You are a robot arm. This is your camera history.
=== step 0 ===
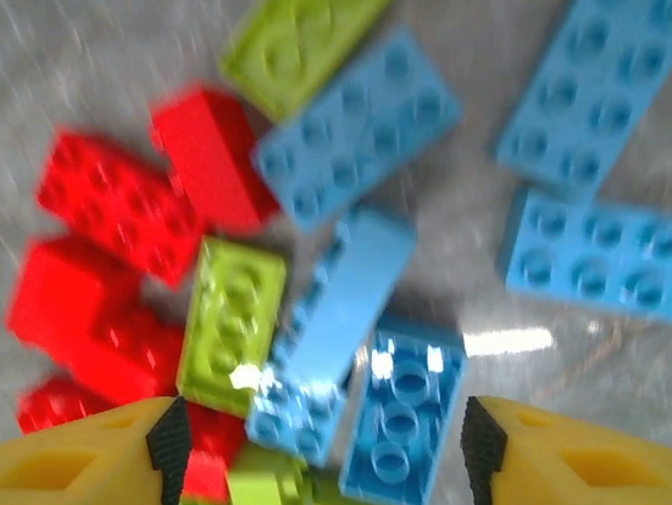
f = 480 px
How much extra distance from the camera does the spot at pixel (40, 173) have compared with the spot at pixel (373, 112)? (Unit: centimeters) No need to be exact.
4 cm
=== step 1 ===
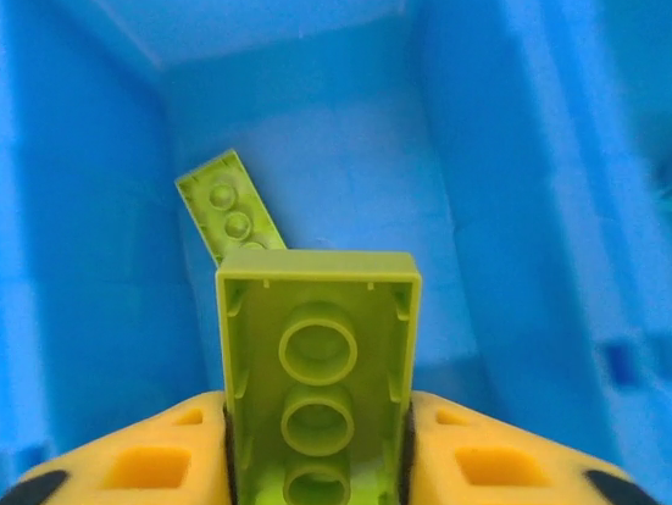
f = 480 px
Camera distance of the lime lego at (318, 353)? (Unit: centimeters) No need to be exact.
9 cm
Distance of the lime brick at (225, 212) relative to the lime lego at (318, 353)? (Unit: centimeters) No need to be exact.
15 cm
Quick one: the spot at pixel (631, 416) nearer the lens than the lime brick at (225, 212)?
yes
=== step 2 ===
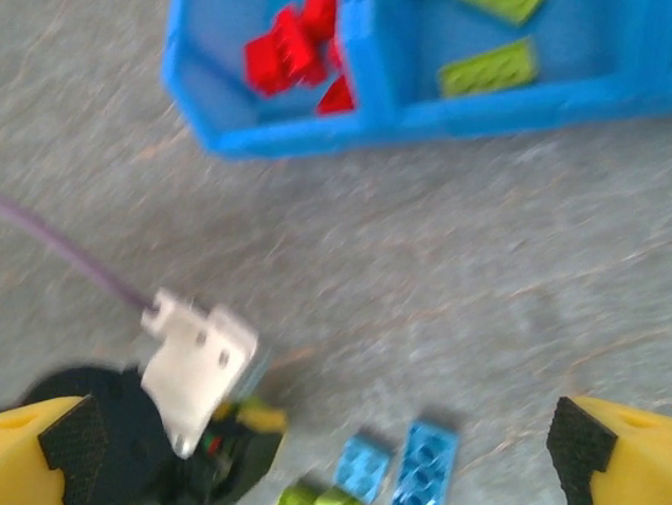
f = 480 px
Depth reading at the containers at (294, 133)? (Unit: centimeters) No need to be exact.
35 cm
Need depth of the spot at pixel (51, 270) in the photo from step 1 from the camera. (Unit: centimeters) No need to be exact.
13 cm
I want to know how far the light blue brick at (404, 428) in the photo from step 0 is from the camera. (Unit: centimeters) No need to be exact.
17 cm
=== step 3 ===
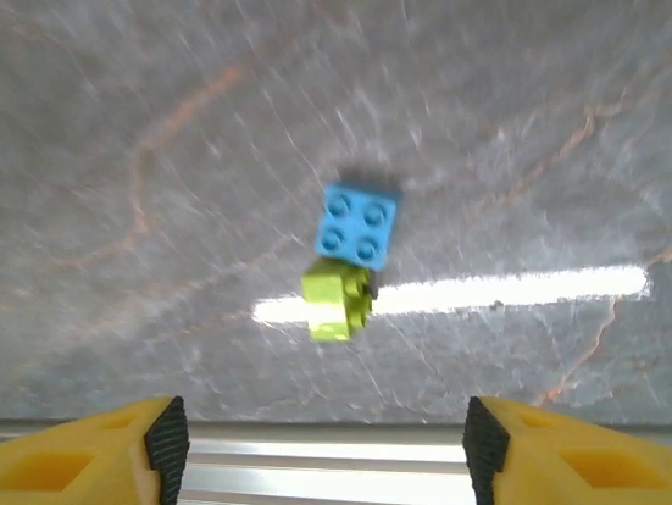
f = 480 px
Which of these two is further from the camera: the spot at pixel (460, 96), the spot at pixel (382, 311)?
the spot at pixel (382, 311)
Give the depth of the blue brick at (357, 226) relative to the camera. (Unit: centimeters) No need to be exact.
21 cm
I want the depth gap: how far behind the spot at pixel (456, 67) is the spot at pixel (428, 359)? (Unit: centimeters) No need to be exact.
4 cm
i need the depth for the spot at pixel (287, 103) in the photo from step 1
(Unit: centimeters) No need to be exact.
23 cm
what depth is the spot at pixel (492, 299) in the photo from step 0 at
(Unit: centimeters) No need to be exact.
17 cm
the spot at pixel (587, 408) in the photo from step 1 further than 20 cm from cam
no
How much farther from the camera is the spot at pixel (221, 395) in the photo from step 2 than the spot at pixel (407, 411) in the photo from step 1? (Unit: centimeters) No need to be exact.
18 cm
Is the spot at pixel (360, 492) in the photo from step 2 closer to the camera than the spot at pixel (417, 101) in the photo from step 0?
no
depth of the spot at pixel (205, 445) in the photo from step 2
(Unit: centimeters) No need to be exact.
27 cm
